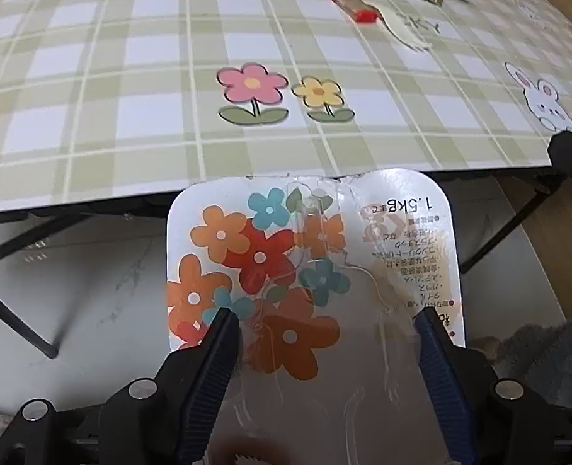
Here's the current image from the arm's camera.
Prompt: Taking 0.2 m as the threshold, is the point at (338, 462) beyond it from the camera?
Response: No.

Prompt: Which would the camera see as farther away: the flat flowered blister pack at (315, 249) or the point at (297, 415)?
Response: The flat flowered blister pack at (315, 249).

Prompt: Is the gap between the camera and the point at (256, 253) smaller than 0.11 m?
Response: No.

Prompt: Is it the point at (562, 257) or the point at (202, 420) that's farther from the camera?
Response: The point at (562, 257).

Prompt: Find the depth of the point at (188, 418).
Response: 0.073 m.

Prompt: Tell me the distance from the viewpoint to the point at (50, 310).
Response: 0.581 m.

Prompt: The flat flowered blister pack at (315, 249) is how far from the point at (50, 310)?
Response: 0.628 m.

